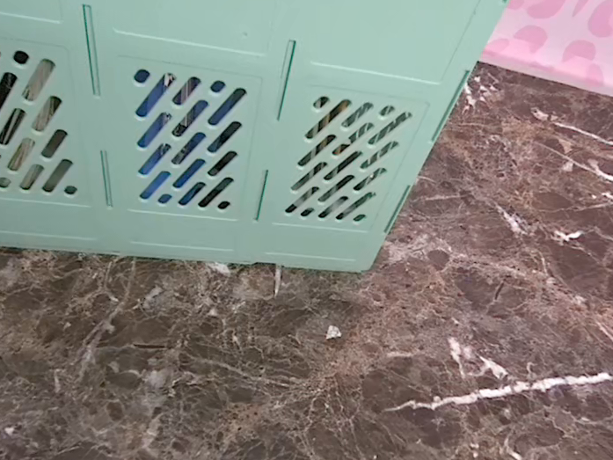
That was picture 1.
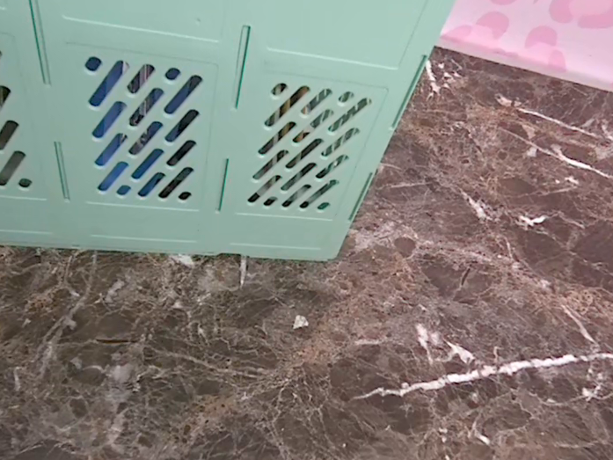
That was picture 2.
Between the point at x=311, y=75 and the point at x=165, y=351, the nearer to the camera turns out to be the point at x=311, y=75.
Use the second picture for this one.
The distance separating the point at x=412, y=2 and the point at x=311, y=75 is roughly 5.3 cm.
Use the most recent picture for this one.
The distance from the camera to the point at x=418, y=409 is 35.7 cm.
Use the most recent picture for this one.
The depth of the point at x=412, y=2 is 25.3 cm.
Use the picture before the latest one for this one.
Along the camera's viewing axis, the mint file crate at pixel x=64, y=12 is 24.7 cm out.
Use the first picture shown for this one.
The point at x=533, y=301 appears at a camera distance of 41.8 cm.
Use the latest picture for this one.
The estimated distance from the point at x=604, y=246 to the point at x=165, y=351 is 35.4 cm.
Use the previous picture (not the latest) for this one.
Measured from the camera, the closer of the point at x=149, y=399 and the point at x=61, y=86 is the point at x=61, y=86.
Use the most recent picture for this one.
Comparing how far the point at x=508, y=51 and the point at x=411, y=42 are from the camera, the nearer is the point at x=411, y=42.
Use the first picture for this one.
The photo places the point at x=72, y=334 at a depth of 33.9 cm.
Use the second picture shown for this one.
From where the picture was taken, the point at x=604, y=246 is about 47.1 cm away.
